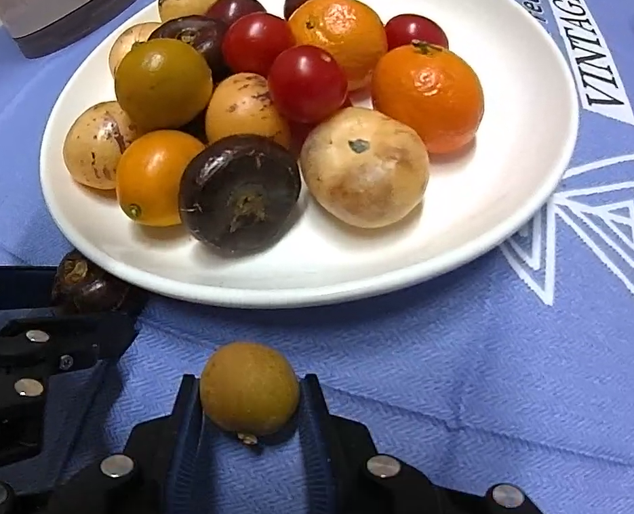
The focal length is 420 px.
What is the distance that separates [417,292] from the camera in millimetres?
145

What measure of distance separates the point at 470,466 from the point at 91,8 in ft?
1.393

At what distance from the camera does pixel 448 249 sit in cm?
11.5

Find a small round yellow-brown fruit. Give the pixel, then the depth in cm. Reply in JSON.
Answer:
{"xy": [250, 392], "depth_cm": 10.3}

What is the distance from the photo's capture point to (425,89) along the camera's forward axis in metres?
0.138

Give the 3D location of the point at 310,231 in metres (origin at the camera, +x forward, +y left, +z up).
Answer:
(0.153, 0.002, 0.009)

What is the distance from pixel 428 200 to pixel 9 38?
0.519m

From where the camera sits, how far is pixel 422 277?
0.110 metres

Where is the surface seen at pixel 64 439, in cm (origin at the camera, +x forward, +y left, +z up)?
(12.9, 9.7, -7.2)

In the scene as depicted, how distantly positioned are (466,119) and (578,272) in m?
0.072

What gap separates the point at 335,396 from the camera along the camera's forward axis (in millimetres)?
130

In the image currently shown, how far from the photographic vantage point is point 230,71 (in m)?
0.167

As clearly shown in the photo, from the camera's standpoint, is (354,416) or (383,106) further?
(383,106)

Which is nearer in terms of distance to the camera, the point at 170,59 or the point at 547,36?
the point at 170,59

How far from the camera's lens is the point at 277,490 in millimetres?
117

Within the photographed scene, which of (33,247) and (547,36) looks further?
(33,247)

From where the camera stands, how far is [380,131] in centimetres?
13.2

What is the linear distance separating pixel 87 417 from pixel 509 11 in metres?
0.275
